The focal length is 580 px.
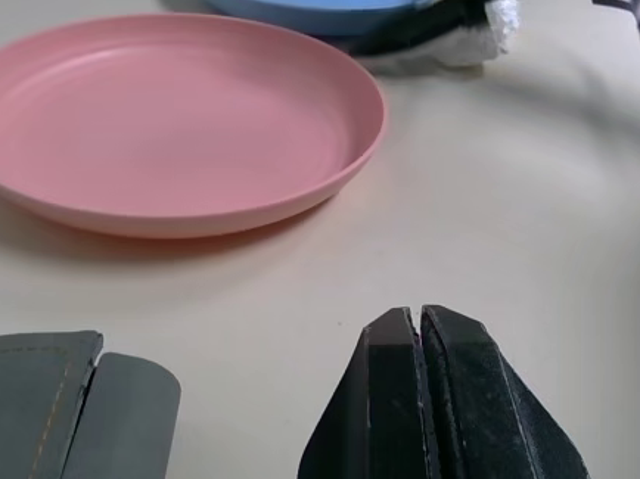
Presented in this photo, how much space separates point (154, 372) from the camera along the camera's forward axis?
16.3 cm

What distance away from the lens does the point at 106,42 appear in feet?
1.135

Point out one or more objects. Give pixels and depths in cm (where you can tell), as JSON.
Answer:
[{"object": "case", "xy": [15, 466], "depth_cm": 13.9}, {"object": "pink plate", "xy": [164, 120]}]

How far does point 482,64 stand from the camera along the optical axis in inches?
16.30

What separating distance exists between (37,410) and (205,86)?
9.27 inches

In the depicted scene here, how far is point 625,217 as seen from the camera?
293 millimetres

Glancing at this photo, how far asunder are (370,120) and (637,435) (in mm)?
185

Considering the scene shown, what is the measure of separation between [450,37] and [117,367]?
0.294 metres

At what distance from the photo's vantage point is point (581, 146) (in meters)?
0.342

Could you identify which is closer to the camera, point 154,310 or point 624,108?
point 154,310

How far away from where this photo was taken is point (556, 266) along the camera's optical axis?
0.257 m

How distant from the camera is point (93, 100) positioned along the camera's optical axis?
1.044 ft

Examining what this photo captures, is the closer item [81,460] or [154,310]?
[81,460]

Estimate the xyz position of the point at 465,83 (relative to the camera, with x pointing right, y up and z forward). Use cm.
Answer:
(9.7, 10.4, 38.8)

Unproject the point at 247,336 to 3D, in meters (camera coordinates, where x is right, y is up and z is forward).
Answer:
(-0.026, -0.035, 0.211)

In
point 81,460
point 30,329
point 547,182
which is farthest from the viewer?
point 547,182

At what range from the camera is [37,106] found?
306 mm

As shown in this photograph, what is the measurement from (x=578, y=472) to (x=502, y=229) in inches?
8.77
